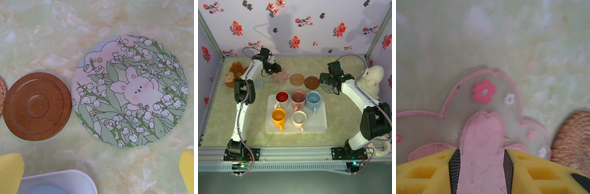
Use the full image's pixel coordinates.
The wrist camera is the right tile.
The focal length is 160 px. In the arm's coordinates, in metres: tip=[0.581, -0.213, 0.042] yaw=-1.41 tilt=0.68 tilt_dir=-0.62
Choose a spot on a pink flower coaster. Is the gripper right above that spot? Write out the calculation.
Pink flower coaster: pixel (483, 91)
Spot straight below the gripper: (468, 138)
Gap right in the picture ≈ 0.010 m
Gap up in the picture ≈ 0.033 m
Picture right, in the arm's axes = (cos(yaw), sin(yaw)) = (cos(-1.41), sin(-1.41)) = (0.160, -0.987)
Picture up, in the arm's axes = (-sin(yaw), cos(yaw)) = (0.987, 0.160)
Move = gap right * picture right + gap up * picture up = 0.010 * (0.160, -0.987) + 0.033 * (0.987, 0.160) = (0.034, -0.005) m
Goal = tip + move = (0.581, -0.213) + (0.034, -0.005) = (0.615, -0.218) m
Length of the move = sqrt(0.034^2 + (-0.005)^2) = 0.034 m
Lined up (within 0.02 m)? 0.034 >= 0.02, so no
